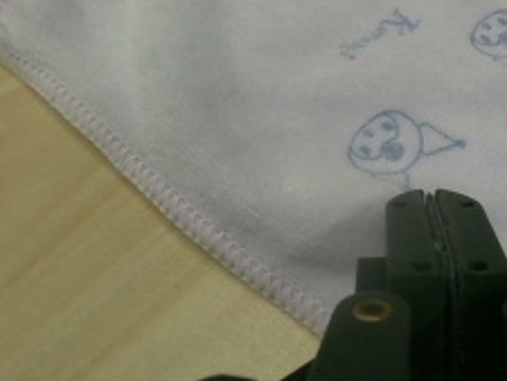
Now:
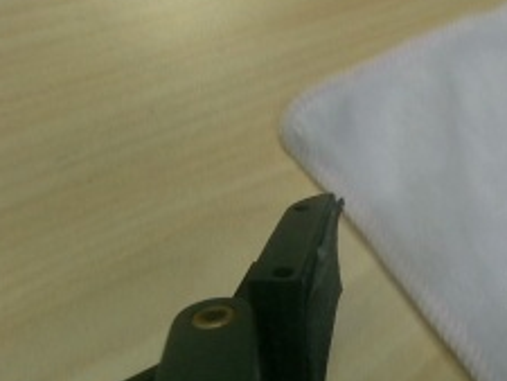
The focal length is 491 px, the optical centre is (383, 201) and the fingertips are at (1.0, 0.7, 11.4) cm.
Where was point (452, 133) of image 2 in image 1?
[212, 2]
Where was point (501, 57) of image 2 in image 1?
out of view
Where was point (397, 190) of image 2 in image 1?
[136, 78]
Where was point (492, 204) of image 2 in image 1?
[258, 71]
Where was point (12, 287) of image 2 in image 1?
out of view
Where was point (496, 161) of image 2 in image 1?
[271, 24]
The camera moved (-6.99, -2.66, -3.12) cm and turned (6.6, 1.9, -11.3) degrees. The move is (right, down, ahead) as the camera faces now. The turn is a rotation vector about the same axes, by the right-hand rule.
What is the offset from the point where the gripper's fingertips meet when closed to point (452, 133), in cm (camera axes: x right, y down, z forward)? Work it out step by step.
In image 1: (212, 2)
Lens distortion: small
Corrected for the turn = (212, 2) rotated by (-6.6, -1.9, 11.3) degrees = (237, 33)
Disparity in x = 237 - 452 = -215 px
Pixels from centre = 237 - 383 = -146 px
Depth = (focal length * move right - pixels from centre * move ahead) / disparity = (491 * (-6.99) - (-146) * (-3.12)) / (-215) = (-3432.09 - 455.52) / (-215) = -3887.61 / (-215) = 18.1 cm
Right of the camera = (x - centre x) * depth / focal length = (452 - 383) * 18.1 / 491 = 2.5 cm
Down from the camera = (y - centre y) * depth / focal length = (133 - 201) * 18.1 / 491 = -2.5 cm
From the fingertips = (right, down, depth) - fingertips = (2.5, -2.5, 18.1) - (1.0, 0.7, 11.4) = (1.5, -3.2, 6.7) cm
Between the fingers? no
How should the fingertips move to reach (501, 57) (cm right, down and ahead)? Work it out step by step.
In image 1: out of view, so can't triangulate
Depth by eye ≈ 20.6 cm
Right of the camera = (x - centre x) * depth / focal length = (501 - 383) * 20.6 / 491 = 5.0 cm
Down from the camera = (y - centre y) * depth / focal length = (57 - 201) * 20.6 / 491 = -6.0 cm
From the fingertips = (right, down, depth) - fingertips = (5.0, -6.0, 20.6) - (1.0, 0.7, 11.4) = (4.0, -6.7, 9.2) cm
Between the fingers? no
